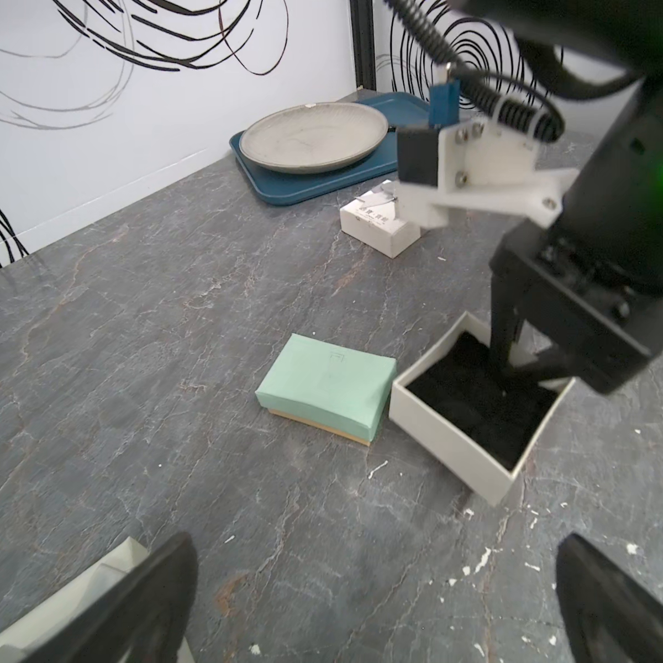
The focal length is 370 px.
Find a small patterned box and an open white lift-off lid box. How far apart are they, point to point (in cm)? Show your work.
Small patterned box: pixel (377, 221), depth ~ 36.6 cm
Open white lift-off lid box: pixel (448, 451), depth ~ 19.5 cm
Difference in the image plane ~ 16.5 cm
Depth difference = 36.6 - 19.5 = 17.1 cm
Distance = sqrt(difference in the image plane**2 + depth difference**2) = sqrt(16.5**2 + 17.1**2) = 23.8 cm
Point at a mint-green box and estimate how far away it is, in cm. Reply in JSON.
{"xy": [328, 390], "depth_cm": 23.8}
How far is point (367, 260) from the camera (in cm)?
37.0
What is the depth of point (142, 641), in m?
0.075
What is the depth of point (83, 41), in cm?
41.5
